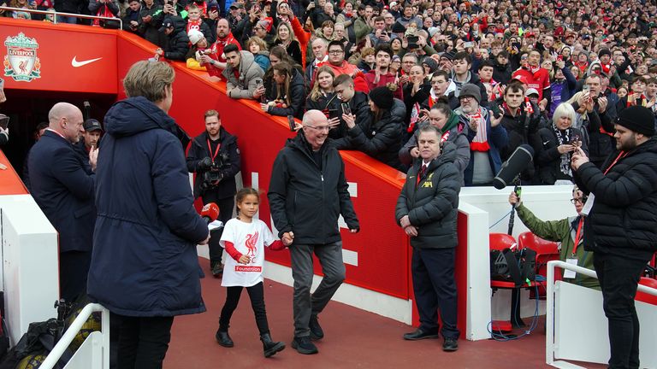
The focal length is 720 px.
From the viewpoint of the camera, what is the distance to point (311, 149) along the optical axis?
5957 millimetres

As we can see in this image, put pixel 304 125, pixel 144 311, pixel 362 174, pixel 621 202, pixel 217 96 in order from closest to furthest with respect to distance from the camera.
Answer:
pixel 144 311 < pixel 621 202 < pixel 304 125 < pixel 362 174 < pixel 217 96

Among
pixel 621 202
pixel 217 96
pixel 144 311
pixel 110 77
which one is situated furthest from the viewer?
pixel 110 77

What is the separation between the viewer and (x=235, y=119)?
8.78 m

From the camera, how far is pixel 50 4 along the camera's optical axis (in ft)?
41.1

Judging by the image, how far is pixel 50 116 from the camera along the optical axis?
17.3 ft

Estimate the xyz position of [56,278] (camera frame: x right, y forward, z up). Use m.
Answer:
(-1.78, 4.70, -0.62)

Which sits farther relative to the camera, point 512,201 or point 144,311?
point 512,201

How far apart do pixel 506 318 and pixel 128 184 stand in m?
4.28

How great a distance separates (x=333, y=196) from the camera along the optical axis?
593cm

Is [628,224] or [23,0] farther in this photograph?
[23,0]

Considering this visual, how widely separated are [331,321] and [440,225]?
151 cm

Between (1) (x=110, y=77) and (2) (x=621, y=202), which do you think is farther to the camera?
(1) (x=110, y=77)

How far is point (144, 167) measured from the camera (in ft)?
11.7

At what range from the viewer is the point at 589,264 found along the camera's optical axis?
591 centimetres

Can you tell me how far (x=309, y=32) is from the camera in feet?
40.3

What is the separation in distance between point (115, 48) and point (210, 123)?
425 cm

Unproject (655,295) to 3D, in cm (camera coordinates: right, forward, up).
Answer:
(225, 493, -77)

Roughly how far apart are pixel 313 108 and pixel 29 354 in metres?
3.93

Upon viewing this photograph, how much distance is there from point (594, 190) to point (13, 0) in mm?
10364

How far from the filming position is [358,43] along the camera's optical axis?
12.1 meters

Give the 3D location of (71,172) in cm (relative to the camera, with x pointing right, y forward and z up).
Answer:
(-184, 512, 8)

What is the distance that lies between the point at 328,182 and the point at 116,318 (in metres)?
2.57
